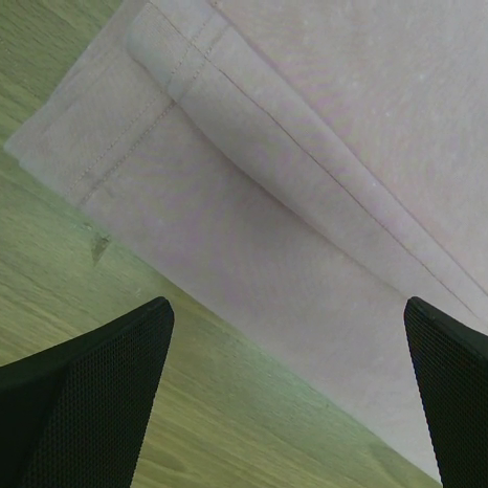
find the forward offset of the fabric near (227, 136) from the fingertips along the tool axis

About 74 mm.

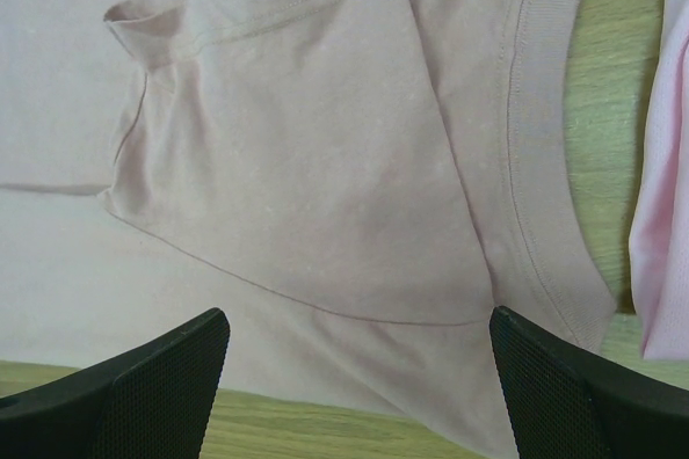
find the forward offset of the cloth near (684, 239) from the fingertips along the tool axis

About 23 mm.

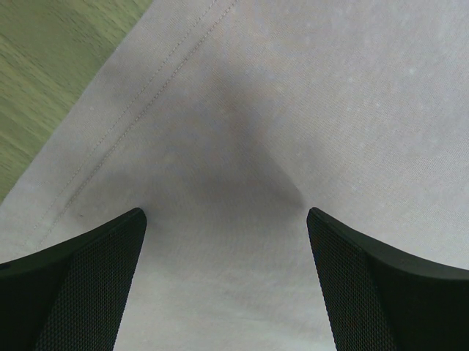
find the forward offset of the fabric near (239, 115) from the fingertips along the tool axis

About 34 mm.

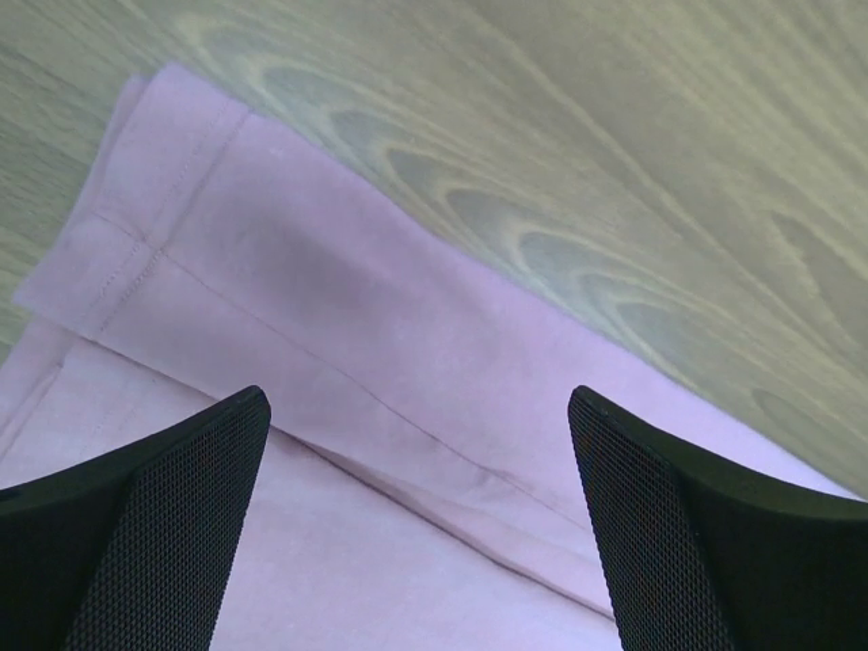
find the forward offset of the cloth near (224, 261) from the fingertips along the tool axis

About 61 mm.

